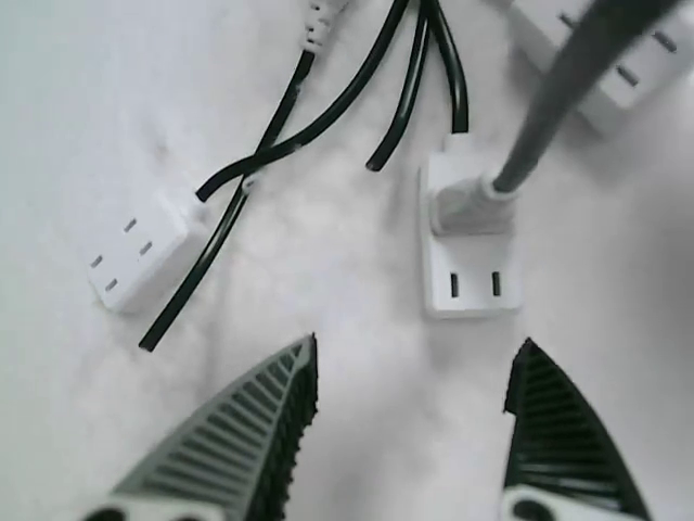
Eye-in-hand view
what depth is the side socket at <136, 254> at
Roughly 0.186 meters
Given 0.32 meters, is the worktop at <357, 435> nearer the camera than that? Write 1 for yes and 0 for no.
1
how far away is the point at <144, 258> from the camera in this shot
Roughly 0.185 meters
Which lies at the greater depth: the point at <536, 439> or the point at <415, 174>?
The point at <415, 174>
In this picture, how far from the camera is the point at <387, 125>?
Roughly 0.171 meters
i need the depth for the point at <601, 446>
Roughly 0.087 meters
From where the camera is, is the point at <355, 148> the more distant one compared to the point at <441, 193>? Write 1 for yes and 0 for no.
1
In three-dimensional space, how far apart are the side socket at <136, 254> and the worktop at <357, 435>?
Roughly 0.106 meters
